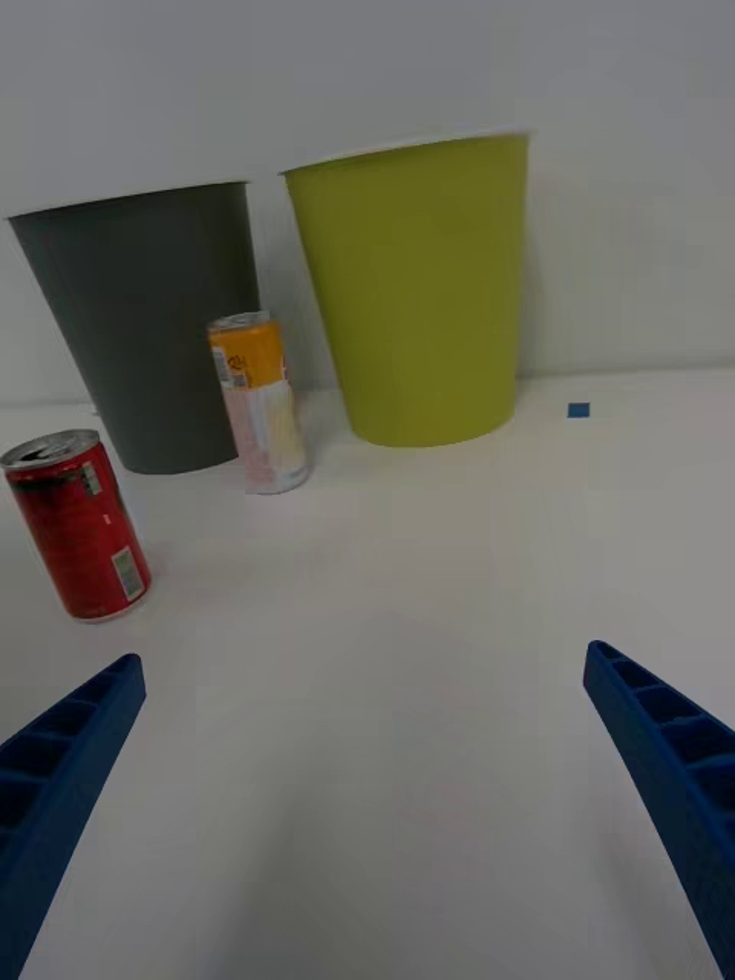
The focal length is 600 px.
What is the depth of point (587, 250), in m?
0.567
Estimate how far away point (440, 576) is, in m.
0.348
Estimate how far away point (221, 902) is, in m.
0.201
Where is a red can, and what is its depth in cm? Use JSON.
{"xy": [69, 495], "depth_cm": 31.6}
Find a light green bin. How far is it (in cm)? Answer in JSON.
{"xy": [417, 284], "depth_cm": 44.4}
